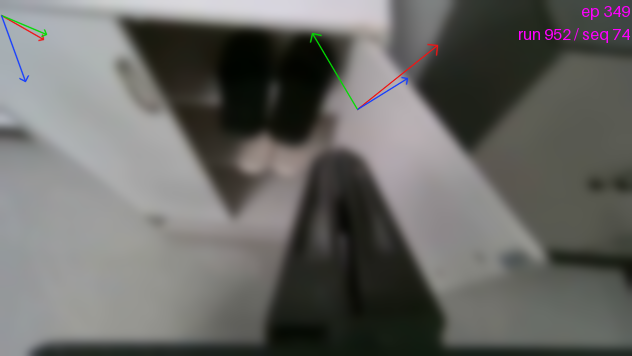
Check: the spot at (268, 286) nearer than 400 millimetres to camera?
No.

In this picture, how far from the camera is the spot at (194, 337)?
~815 millimetres.

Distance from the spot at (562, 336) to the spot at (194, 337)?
~989 millimetres.

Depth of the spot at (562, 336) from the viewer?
~874 millimetres.

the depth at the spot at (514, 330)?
~871 millimetres.

